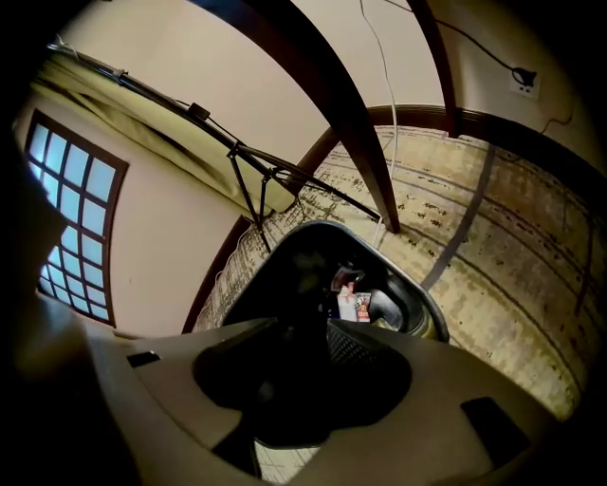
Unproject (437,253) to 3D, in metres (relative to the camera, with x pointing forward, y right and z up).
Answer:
(0.283, 0.334, -0.022)

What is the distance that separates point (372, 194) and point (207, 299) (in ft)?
4.915

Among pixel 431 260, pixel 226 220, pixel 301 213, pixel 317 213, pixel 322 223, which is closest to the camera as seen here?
pixel 322 223

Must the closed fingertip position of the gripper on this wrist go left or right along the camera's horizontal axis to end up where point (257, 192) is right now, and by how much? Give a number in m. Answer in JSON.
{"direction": "left", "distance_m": 0.226}

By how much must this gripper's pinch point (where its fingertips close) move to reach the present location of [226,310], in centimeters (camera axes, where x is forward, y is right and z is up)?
(72.6, -51.7, -38.3)

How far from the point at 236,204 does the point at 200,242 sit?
436mm

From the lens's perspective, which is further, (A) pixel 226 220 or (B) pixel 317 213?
(A) pixel 226 220

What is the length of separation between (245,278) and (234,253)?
32.0 centimetres

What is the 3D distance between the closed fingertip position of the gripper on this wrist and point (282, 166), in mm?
368

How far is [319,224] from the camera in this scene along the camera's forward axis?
0.157 metres

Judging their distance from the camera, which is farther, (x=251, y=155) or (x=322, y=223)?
(x=251, y=155)

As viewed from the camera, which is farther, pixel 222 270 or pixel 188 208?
pixel 222 270

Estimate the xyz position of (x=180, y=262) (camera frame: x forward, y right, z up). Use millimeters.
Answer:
(886, -950, -131)

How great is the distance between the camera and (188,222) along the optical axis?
0.795 meters

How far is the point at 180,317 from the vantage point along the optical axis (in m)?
1.104

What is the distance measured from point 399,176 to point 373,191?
0.292 m

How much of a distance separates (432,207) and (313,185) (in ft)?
1.767

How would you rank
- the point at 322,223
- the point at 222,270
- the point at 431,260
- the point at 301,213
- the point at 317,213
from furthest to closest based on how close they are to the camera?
the point at 222,270 > the point at 301,213 > the point at 317,213 > the point at 431,260 > the point at 322,223

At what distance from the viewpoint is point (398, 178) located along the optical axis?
419 millimetres

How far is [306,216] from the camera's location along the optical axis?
2.125 ft

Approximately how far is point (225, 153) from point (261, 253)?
52.7cm

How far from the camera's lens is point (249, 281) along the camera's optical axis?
19.0cm

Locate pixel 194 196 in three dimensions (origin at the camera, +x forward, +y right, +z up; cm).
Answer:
(73.8, -68.7, 30.8)

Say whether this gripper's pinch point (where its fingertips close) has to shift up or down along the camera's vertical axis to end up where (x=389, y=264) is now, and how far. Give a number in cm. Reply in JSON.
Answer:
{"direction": "up", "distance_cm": 3.9}

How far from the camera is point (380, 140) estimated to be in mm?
526

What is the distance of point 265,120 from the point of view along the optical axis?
539mm

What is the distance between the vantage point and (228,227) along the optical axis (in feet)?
3.177
